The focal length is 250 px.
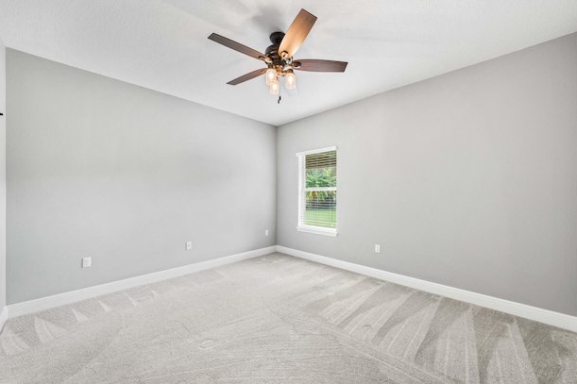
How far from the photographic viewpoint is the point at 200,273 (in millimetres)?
3870

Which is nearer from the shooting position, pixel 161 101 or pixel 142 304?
pixel 142 304

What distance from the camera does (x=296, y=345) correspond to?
205 centimetres

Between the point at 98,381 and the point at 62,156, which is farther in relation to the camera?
the point at 62,156

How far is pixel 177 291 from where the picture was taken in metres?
3.19

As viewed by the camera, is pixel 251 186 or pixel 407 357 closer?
pixel 407 357

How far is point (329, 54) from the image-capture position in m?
2.61

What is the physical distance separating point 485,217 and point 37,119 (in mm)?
5043

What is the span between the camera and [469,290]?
9.30 ft

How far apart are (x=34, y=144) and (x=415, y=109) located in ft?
14.8

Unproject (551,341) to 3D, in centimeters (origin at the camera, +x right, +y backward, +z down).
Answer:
(226, -210, 128)

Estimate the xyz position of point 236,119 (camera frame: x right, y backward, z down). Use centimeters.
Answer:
(-97, -457, -135)

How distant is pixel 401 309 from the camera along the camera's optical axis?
8.75 ft

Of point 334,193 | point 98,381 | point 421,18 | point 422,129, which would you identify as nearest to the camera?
point 98,381

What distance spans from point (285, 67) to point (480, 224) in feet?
8.92

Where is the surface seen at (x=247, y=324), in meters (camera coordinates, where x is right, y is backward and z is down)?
(-0.40, -2.39, 1.29)

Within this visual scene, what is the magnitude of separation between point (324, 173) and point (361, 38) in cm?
245

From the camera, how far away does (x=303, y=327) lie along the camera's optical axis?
2.32 m

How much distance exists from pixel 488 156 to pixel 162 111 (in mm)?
4241

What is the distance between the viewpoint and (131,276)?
3291 mm

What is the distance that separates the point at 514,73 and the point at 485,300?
2456mm

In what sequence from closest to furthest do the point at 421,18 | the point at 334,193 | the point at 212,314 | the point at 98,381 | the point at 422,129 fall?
the point at 98,381, the point at 421,18, the point at 212,314, the point at 422,129, the point at 334,193

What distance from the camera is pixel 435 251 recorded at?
312cm
